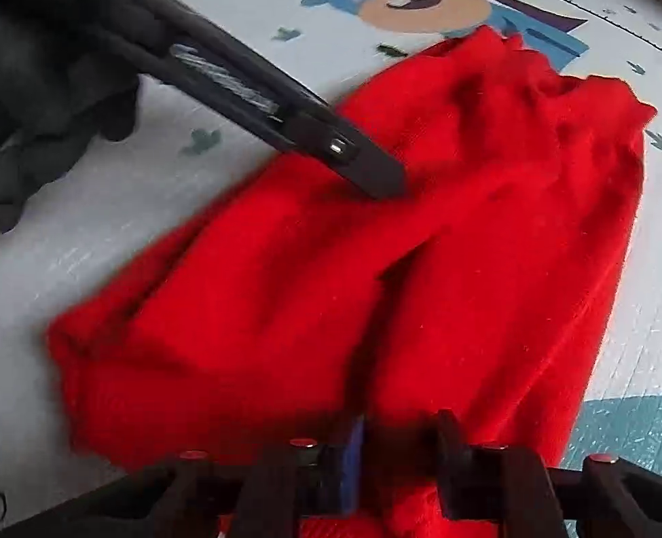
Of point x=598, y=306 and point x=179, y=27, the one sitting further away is point x=598, y=306.
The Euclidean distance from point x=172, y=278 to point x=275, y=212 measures 5.2 centimeters.
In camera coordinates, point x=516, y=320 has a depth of 17.1 centimeters.
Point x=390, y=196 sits 21.1 centimeters from the camera.
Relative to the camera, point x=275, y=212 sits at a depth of 21.0 centimeters.
